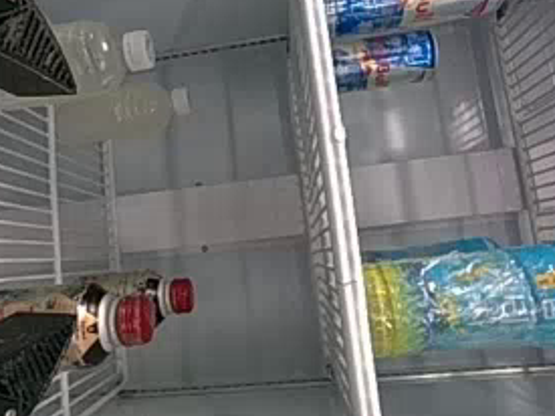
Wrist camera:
depth order the surface at <515, 229> vs the surface at <101, 410> - farther:
surface at <515, 229>
nearest pick (the surface at <267, 178>, the surface at <388, 273>):
surface at <388, 273>
the surface at <317, 358> behind the surface at <469, 309> (depth) (inches):
12
the surface at <531, 53> distance from lens (inches):
23
point-to-point distance the surface at <515, 229>–the surface at <469, 309> (inches):
15
